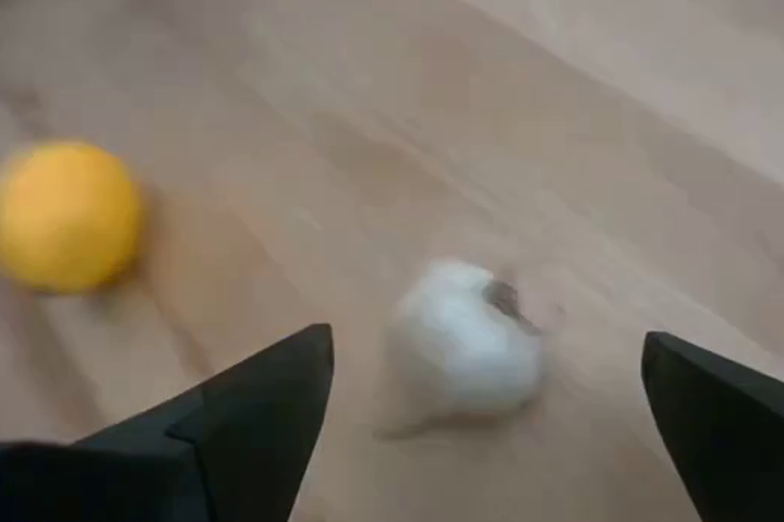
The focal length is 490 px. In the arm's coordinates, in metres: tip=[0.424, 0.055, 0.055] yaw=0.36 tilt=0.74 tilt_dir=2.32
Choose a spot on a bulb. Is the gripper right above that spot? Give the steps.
Bulb: at (463, 353)
Going straight down, the gripper lands at: (530, 364)
Gap right in the image ≈ -0.016 m
Gap up in the image ≈ 0.002 m
Image right, in the arm's axes = (cos(yaw), sin(yaw)) = (cos(0.36), sin(0.36)) = (0.936, 0.352)
Image up, in the arm's axes = (-sin(yaw), cos(yaw)) = (-0.352, 0.936)
Move = gap right * image right + gap up * image up = -0.016 * (0.936, 0.352) + 0.002 * (-0.352, 0.936) = (-0.016, -0.004) m
Goal = tip + move = (0.424, 0.055) + (-0.016, -0.004) = (0.408, 0.051) m
Length of the move = sqrt((-0.016)^2 + (-0.004)^2) = 0.016 m
Lined up (within 0.02 m)? 0.016 < 0.02, so yes
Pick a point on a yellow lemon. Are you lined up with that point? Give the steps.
Yellow lemon: at (61, 215)
Going straight down, the gripper lands at: (530, 364)
Gap right in the image ≈ -0.173 m
Gap up in the image ≈ 0.059 m
Image right, in the arm's axes = (cos(yaw), sin(yaw)) = (cos(0.36), sin(0.36)) = (0.936, 0.352)
Image up, in the arm's axes = (-sin(yaw), cos(yaw)) = (-0.352, 0.936)
Move = gap right * image right + gap up * image up = -0.173 * (0.936, 0.352) + 0.059 * (-0.352, 0.936) = (-0.183, -0.006) m
Goal = tip + move = (0.424, 0.055) + (-0.183, -0.006) = (0.241, 0.049) m
Length of the move = sqrt((-0.183)^2 + (-0.006)^2) = 0.183 m
Lined up (within 0.02 m)? 0.183 >= 0.02, so no
